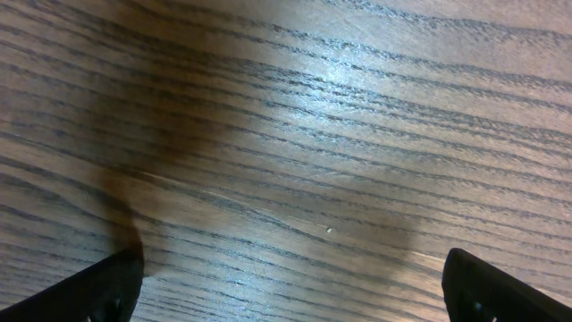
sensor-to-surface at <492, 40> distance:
10 centimeters
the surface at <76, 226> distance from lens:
9 centimeters
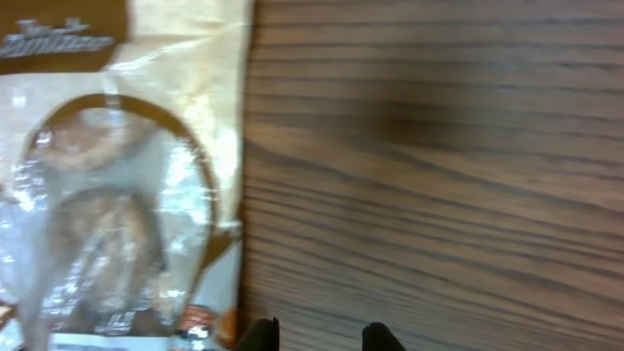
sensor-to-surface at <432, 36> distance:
15 centimeters
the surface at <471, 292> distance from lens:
15 centimeters
